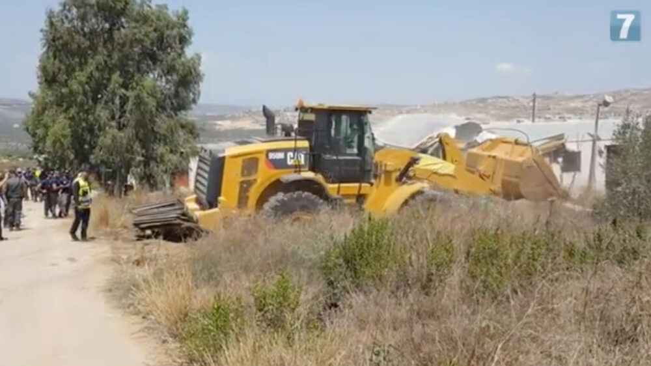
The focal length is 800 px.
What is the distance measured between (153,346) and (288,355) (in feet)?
8.70

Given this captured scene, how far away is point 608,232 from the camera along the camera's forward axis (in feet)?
27.5

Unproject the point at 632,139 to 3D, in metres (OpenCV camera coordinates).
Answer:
(5.37, -0.77, 14.05)

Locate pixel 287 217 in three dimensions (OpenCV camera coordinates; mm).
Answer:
(-650, 584, 13719)

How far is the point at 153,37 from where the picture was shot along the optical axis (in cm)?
3325

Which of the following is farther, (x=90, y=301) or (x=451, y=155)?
(x=451, y=155)

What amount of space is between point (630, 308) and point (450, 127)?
26.8 meters

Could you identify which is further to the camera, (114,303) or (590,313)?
(114,303)

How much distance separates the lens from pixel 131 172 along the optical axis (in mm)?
33062

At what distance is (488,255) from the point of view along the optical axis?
7.82 meters

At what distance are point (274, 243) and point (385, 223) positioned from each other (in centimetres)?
188

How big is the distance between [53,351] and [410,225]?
13.7 feet

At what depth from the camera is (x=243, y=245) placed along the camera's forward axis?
10898 mm

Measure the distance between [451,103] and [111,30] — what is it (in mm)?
45556

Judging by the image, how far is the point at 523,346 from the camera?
5480 millimetres

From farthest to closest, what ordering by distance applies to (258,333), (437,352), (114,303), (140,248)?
(140,248)
(114,303)
(258,333)
(437,352)

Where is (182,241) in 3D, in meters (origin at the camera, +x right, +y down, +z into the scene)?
(-2.69, 1.10, 15.15)

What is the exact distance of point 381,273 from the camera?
7879mm

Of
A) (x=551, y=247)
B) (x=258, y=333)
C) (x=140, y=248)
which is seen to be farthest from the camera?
(x=140, y=248)

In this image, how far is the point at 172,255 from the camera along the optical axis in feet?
40.6

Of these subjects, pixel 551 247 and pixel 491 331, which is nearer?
pixel 491 331

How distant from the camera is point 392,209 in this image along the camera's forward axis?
13.1 meters

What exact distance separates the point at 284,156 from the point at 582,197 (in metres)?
6.25
